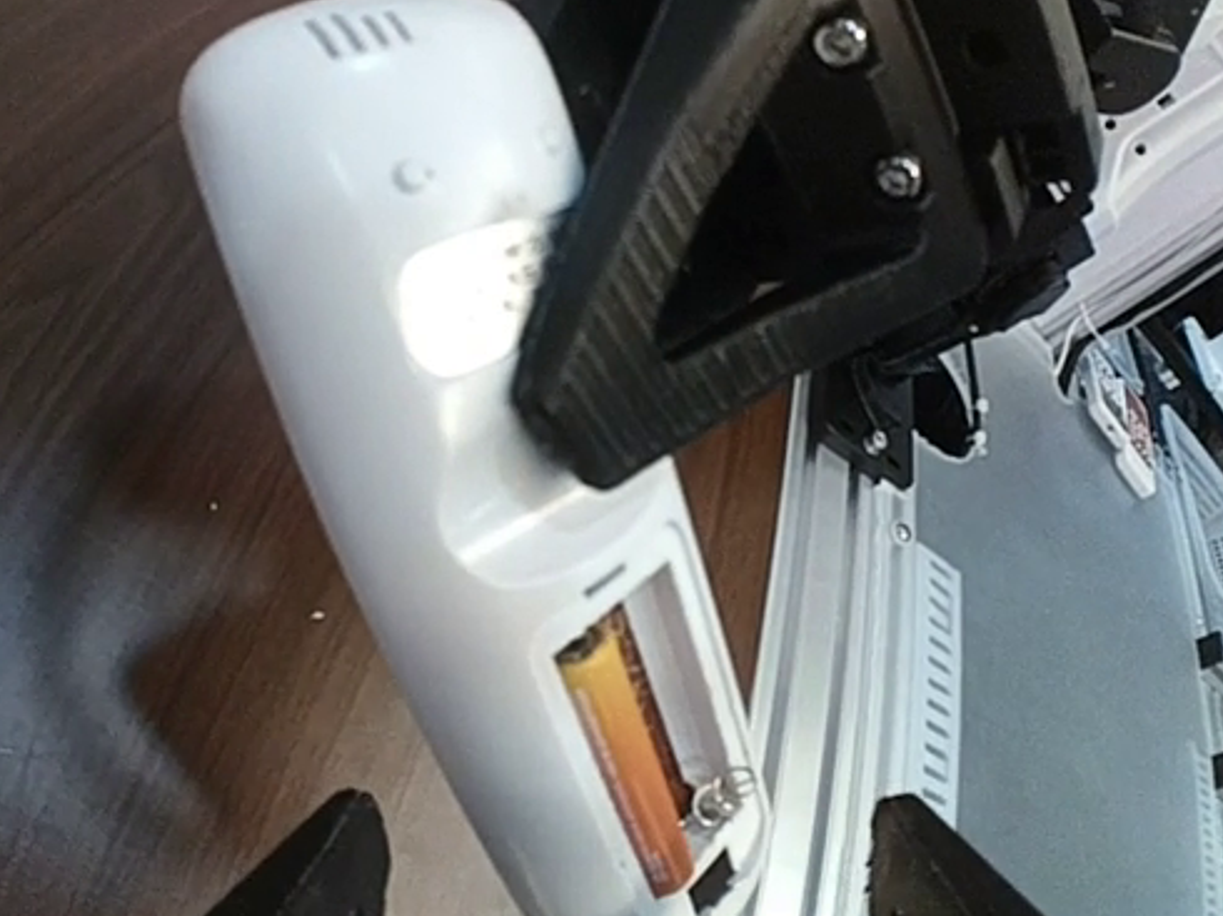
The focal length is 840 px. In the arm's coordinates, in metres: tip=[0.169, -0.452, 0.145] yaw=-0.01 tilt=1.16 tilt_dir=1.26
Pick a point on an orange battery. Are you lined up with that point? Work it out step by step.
Orange battery: pixel (592, 667)
Spot straight below the gripper: (611, 842)
Error right in the image ≈ -0.010 m
Error up in the image ≈ 0.018 m
Image right, in the arm's axes = (cos(yaw), sin(yaw)) = (cos(-0.01), sin(-0.01)) = (1.000, -0.010)
Image up, in the arm's axes = (-sin(yaw), cos(yaw)) = (0.010, 1.000)
Move = error right * image right + error up * image up = -0.010 * (1.000, -0.010) + 0.018 * (0.010, 1.000) = (-0.010, 0.018) m
Target = tip + move = (0.169, -0.452) + (-0.010, 0.018) = (0.159, -0.434) m
Length of the move = sqrt((-0.010)^2 + 0.018^2) = 0.021 m
Lined up (within 0.02 m)? 0.021 >= 0.02, so no
